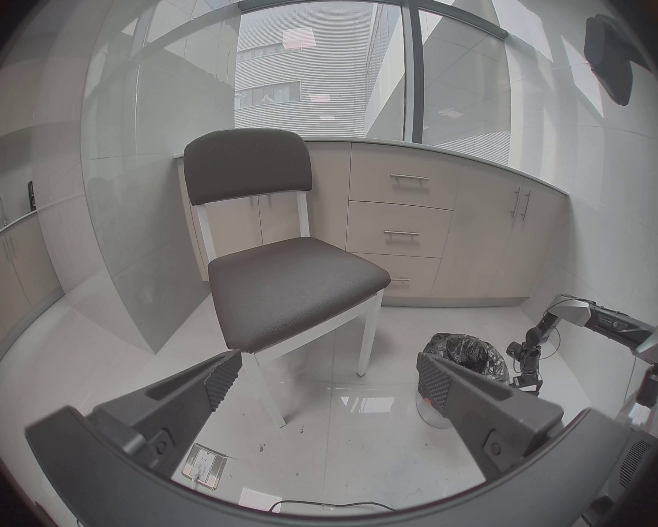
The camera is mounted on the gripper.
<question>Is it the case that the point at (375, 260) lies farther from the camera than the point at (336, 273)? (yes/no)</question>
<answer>Yes.</answer>
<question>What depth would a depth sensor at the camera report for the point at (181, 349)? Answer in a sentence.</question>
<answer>In this image, the depth of the point at (181, 349) is roughly 66.0 cm.</answer>
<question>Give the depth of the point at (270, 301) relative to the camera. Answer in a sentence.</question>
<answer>The camera is separated from the point at (270, 301) by 33.0 cm.</answer>
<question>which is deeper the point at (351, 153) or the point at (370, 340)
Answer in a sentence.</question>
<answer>Given the point at (351, 153) and the point at (370, 340), the farther one from the lens is the point at (351, 153).</answer>
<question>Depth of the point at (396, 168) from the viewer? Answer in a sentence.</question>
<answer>From the lens, the point at (396, 168) is about 64.7 cm away.</answer>
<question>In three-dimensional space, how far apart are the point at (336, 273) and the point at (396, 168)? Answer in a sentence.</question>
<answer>distance from the point at (336, 273) to the point at (396, 168) is roughly 49.8 cm</answer>
